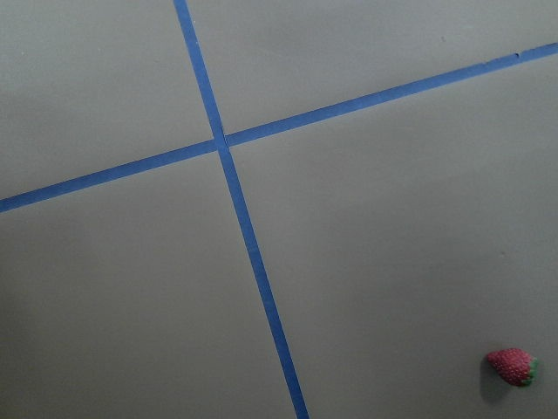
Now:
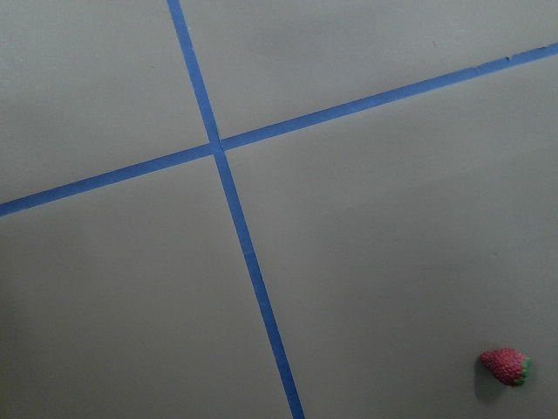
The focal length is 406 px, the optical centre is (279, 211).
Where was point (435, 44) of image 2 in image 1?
[444, 39]
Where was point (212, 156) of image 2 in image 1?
[216, 152]
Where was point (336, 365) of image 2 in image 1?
[341, 364]
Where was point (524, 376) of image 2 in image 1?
[531, 376]
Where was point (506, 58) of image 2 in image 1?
[516, 55]
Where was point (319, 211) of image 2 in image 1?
[325, 209]
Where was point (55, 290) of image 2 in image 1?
[57, 287]
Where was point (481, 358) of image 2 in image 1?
[488, 358]
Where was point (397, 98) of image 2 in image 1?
[404, 94]
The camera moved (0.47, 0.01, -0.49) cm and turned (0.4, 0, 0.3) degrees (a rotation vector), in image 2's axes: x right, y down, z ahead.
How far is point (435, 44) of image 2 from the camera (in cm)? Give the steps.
Match in image 1: (444, 39)
Lens distortion: small
Without the rotation = (444, 39) rotated by (-0.4, 0, -0.3) degrees = (443, 41)
Shift in x = 443 − 435 = 8 px, too small to triangulate
Depth ≈ 35.1 cm
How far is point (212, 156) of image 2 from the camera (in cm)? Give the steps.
Match in image 1: (216, 152)
Lens distortion: small
Without the rotation = (216, 152) rotated by (-0.4, 0, -0.3) degrees = (216, 155)
Shift in x = 216 − 212 = 4 px, too small to triangulate
Depth ≈ 34.4 cm
